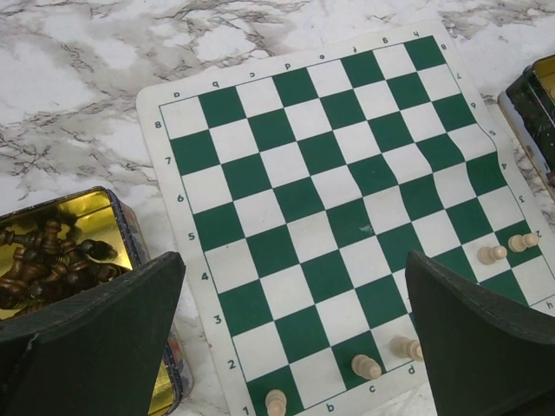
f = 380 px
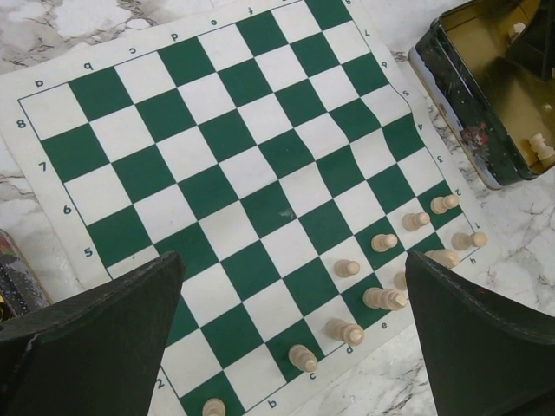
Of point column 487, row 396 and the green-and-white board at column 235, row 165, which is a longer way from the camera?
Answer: The green-and-white board at column 235, row 165
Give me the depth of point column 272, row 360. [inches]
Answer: 11.8 inches
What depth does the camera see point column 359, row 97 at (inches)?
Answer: 13.8 inches
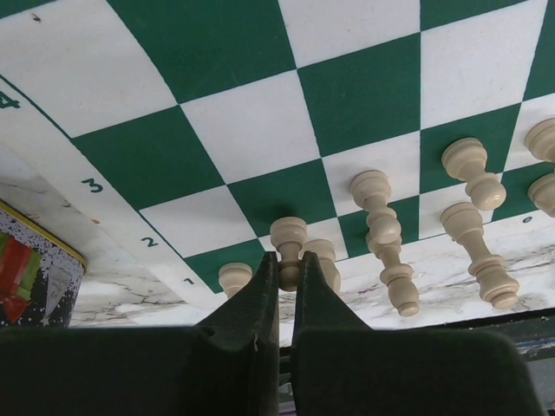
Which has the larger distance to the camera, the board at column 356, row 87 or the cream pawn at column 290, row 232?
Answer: The cream pawn
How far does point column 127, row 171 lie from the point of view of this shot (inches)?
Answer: 5.3 inches
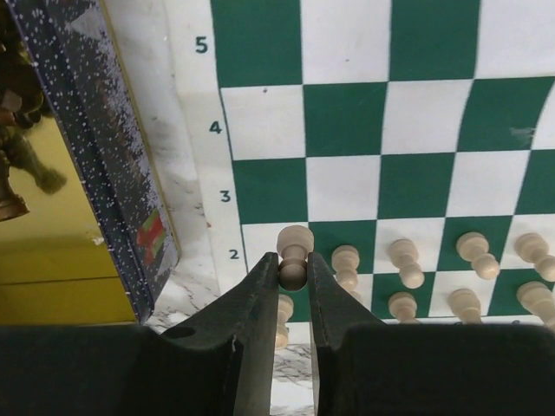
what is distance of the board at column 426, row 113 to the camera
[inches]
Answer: 6.6 inches
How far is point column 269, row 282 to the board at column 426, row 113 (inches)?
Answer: 4.4 inches
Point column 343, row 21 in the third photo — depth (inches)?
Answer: 3.9 inches
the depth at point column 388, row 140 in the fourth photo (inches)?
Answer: 7.0 inches
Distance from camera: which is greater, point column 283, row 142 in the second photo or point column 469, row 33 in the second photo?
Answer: Point column 469, row 33 in the second photo
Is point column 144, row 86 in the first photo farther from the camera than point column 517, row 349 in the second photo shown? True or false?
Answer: True
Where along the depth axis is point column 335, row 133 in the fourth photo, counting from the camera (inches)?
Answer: 7.0 inches
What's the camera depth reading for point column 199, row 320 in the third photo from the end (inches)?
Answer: 11.6 inches
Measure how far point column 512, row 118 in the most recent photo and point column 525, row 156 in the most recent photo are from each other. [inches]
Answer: 0.9 inches
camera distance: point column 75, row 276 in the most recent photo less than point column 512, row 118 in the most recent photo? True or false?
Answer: False
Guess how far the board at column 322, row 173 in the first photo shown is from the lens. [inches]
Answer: 13.7 inches
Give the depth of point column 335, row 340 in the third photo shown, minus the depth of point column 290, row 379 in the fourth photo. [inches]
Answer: -9.3 inches
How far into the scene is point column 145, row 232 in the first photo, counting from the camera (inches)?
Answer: 13.0 inches
